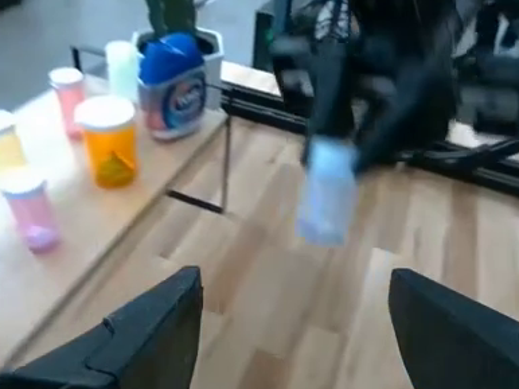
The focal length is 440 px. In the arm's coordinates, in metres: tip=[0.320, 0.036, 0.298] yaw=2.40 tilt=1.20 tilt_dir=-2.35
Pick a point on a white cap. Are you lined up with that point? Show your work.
White cap: at (105, 111)
Where the gripper would land, going straight down: below the image
Gap right in the image ≈ -0.130 m
Gap up in the image ≈ 0.248 m
Image right, in the arm's axes = (cos(yaw), sin(yaw)) = (cos(2.40), sin(2.40)) = (-0.737, 0.675)
Image up, in the arm's axes = (-sin(yaw), cos(yaw)) = (-0.675, -0.737)
Move = gap right * image right + gap up * image up = -0.130 * (-0.737, 0.675) + 0.248 * (-0.675, -0.737) = (-0.072, -0.271) m
Target = tip + move = (0.320, 0.036) + (-0.072, -0.271) = (0.248, -0.235) m
Distance to move = sqrt((-0.072)^2 + (-0.271)^2) = 0.280 m
Lined up (within 0.02 m)? 0.280 >= 0.02, so no
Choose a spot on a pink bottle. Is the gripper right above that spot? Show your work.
Pink bottle: at (22, 183)
Where the gripper would land, going straight down: below the image
Gap right in the image ≈ -0.161 m
Gap up in the image ≈ 0.158 m
Image right, in the arm's axes = (cos(yaw), sin(yaw)) = (cos(2.40), sin(2.40)) = (-0.737, 0.675)
Image up, in the arm's axes = (-sin(yaw), cos(yaw)) = (-0.675, -0.737)
Move = gap right * image right + gap up * image up = -0.161 * (-0.737, 0.675) + 0.158 * (-0.675, -0.737) = (0.012, -0.225) m
Target = tip + move = (0.320, 0.036) + (0.012, -0.225) = (0.332, -0.189) m
Distance to move = sqrt(0.012^2 + (-0.225)^2) = 0.225 m
Lined up (within 0.02 m)? 0.225 >= 0.02, so no
